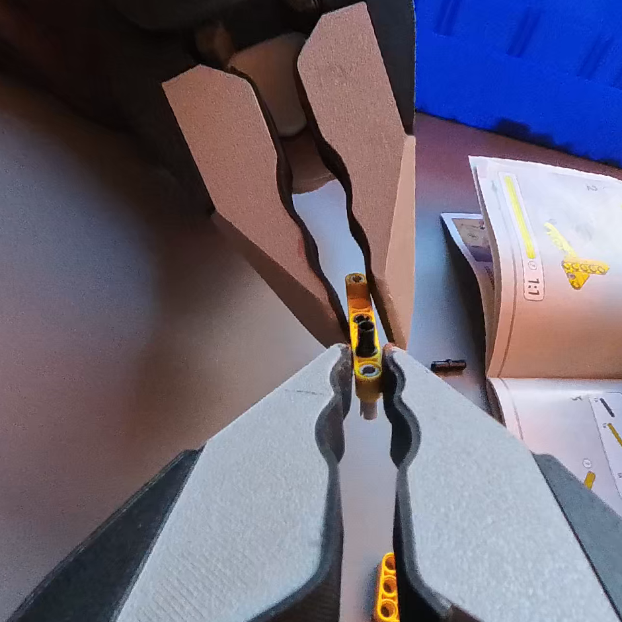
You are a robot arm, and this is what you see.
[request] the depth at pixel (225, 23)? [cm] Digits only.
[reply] 18.1
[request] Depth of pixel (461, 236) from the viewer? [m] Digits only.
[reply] 0.298
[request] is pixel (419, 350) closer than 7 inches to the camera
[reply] no
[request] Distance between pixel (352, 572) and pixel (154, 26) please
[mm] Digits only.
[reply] 183
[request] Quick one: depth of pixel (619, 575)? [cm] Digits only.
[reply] 6.3
